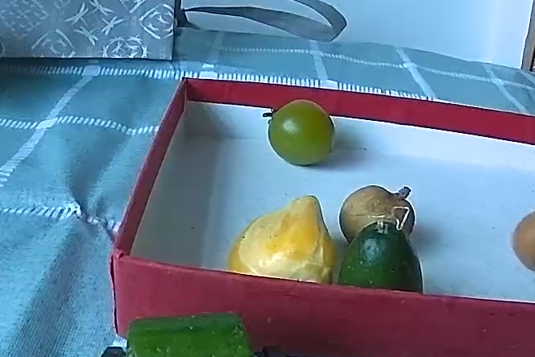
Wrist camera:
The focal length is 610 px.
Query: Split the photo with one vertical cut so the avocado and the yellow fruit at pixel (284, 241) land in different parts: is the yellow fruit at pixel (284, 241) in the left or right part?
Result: left
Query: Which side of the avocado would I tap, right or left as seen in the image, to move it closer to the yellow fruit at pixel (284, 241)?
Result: right
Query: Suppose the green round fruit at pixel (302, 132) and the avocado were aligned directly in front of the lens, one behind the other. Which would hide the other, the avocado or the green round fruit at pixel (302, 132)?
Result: the avocado
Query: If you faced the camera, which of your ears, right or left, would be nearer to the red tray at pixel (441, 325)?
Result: left
